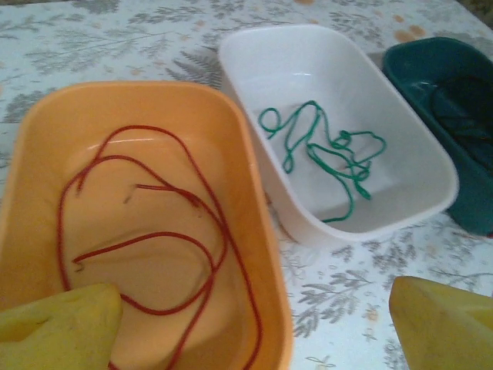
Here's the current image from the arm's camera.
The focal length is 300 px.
Considering only the image's vertical axis, the way the orange tray at pixel (65, 127) lies from the teal tray at pixel (417, 65) is down.
To line up with the orange tray at pixel (65, 127), the gripper should sidestep left.
Left/right direction to push the orange tray at pixel (65, 127) to the teal tray at pixel (417, 65): right.
